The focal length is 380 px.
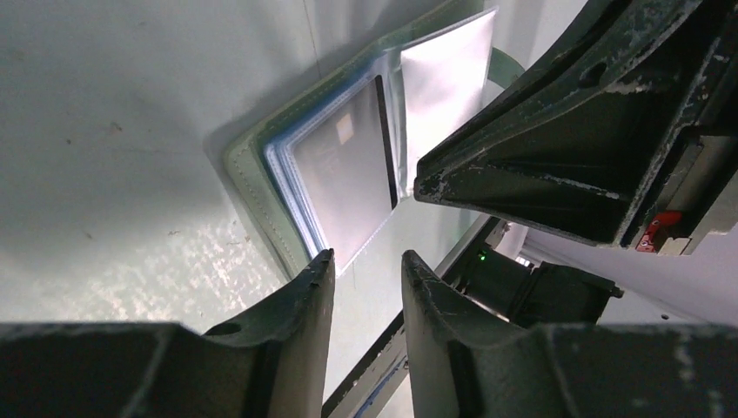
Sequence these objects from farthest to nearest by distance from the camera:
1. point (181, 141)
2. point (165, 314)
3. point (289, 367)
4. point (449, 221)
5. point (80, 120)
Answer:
point (449, 221) → point (165, 314) → point (181, 141) → point (80, 120) → point (289, 367)

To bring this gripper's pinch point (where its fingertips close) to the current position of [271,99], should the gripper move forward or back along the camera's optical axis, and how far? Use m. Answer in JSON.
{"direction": "back", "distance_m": 0.021}

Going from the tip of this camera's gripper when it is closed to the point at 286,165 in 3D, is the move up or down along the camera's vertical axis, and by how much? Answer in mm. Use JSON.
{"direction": "up", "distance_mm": 35}

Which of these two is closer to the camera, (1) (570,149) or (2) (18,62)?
(2) (18,62)

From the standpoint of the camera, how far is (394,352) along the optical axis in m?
0.363

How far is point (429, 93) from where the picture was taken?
7.69 inches

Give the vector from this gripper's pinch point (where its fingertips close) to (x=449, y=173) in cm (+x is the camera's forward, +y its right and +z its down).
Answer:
(0.3, 3.3, -3.3)

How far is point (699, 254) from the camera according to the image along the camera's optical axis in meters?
0.582

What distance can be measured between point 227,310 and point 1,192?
0.089 m

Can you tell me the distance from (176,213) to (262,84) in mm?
50

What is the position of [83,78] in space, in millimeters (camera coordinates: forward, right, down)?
(84, -65, -30)

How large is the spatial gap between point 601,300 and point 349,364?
24.6 centimetres

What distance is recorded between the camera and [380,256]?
0.253m

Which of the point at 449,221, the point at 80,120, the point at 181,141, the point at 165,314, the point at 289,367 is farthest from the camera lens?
the point at 449,221

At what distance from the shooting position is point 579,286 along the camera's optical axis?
0.365 meters

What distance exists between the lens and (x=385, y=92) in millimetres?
167

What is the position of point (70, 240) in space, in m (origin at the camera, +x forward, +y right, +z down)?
(0.096, -0.078, 0.008)

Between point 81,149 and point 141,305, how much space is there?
0.056 meters

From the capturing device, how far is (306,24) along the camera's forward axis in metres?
0.127

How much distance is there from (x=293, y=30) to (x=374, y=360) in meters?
0.286

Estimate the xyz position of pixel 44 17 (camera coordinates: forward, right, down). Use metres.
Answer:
(0.075, -0.066, -0.039)

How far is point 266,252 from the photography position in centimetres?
15.9

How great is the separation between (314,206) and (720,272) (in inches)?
27.75

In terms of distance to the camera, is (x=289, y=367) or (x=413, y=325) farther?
(x=413, y=325)

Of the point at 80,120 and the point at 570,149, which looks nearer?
the point at 80,120

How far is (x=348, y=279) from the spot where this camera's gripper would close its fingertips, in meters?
0.083

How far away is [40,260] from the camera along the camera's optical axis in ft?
0.303
